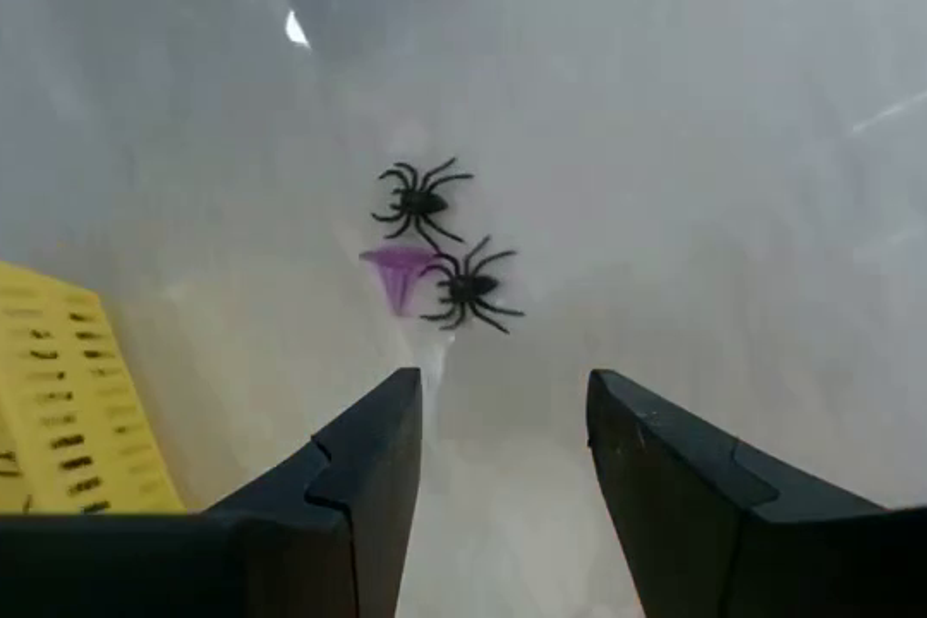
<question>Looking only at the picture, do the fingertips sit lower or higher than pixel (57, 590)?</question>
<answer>Higher.</answer>
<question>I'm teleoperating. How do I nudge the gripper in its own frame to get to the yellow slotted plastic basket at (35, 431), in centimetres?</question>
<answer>Left 13.2 cm, down 3.3 cm, forward 3.8 cm.</answer>
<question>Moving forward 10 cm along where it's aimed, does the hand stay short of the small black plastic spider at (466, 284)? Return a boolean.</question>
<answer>False</answer>
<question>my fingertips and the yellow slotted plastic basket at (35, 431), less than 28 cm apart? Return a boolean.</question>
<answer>True</answer>
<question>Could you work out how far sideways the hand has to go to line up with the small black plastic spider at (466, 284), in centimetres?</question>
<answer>Left 1.0 cm.</answer>
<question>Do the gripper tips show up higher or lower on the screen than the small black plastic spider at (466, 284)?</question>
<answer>Lower.</answer>
